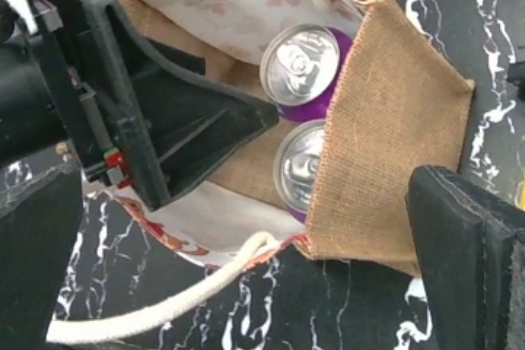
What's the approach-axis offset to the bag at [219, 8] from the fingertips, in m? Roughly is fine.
Around 0.23m

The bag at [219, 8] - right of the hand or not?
No

